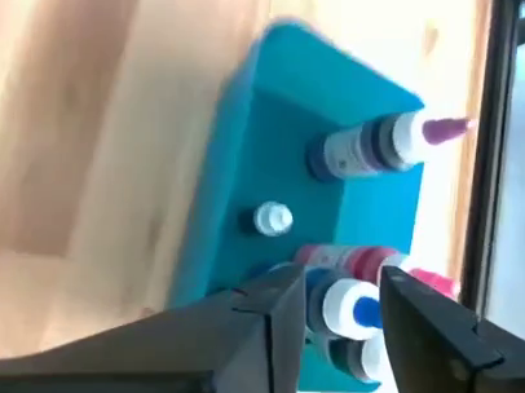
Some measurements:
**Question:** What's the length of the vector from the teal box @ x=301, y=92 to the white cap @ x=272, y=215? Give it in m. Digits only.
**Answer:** 0.096

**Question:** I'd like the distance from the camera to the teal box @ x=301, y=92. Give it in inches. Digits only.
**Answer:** 11.3

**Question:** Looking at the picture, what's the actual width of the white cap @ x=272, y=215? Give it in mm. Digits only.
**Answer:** 23

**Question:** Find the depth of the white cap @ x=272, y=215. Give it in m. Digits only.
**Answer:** 0.242

